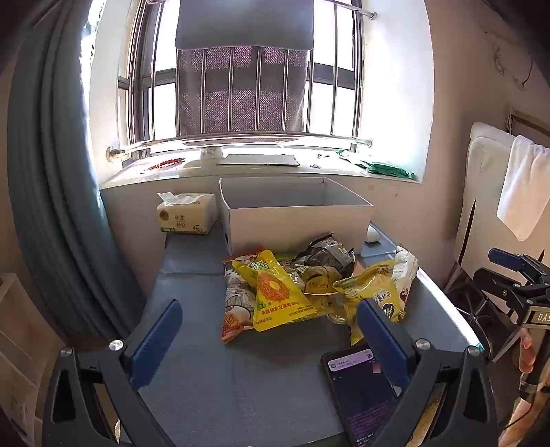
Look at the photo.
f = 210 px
For the log: distance between point <172, 389> and point <116, 190>?
[A] 16.8 cm
[B] 57.6 cm
[C] 31.1 cm
Answer:
[B] 57.6 cm
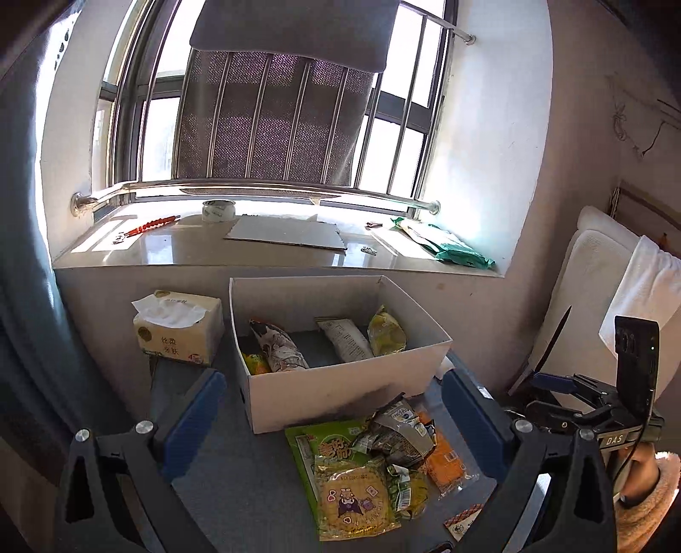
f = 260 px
For the log: distance between point <427, 320> and point <356, 404>?
[A] 28.8 cm
[B] 17.5 cm
Answer:
[B] 17.5 cm
